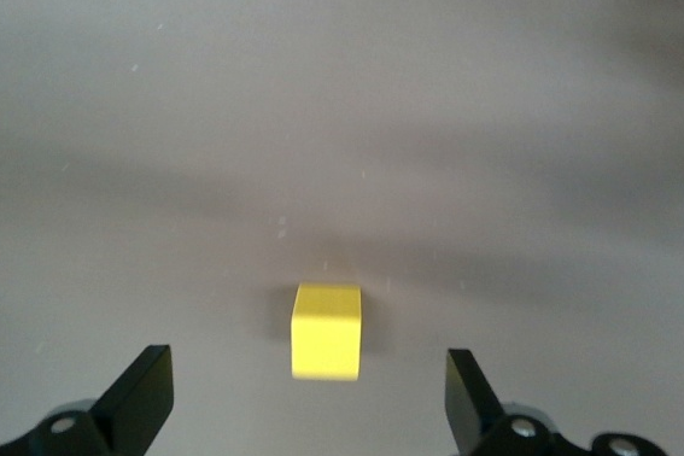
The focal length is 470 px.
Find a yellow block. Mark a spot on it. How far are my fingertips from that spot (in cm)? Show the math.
Where the fingertips would meet: pixel (313, 360), depth ~ 16.4 cm
Yellow block: pixel (326, 321), depth ~ 33.3 cm
Forward = object depth - fingertip depth = 33.3 - 16.4 = 16.9 cm
Right of the fingertips ~ -0.2 cm
Down from the fingertips ~ 3.4 cm
Total distance = sqrt(forward**2 + right**2 + down**2) = sqrt(16.9**2 + (-0.2)**2 + 3.4**2) = 17.2 cm
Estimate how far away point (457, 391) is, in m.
0.131
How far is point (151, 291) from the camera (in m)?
0.380
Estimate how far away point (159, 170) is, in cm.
34.7
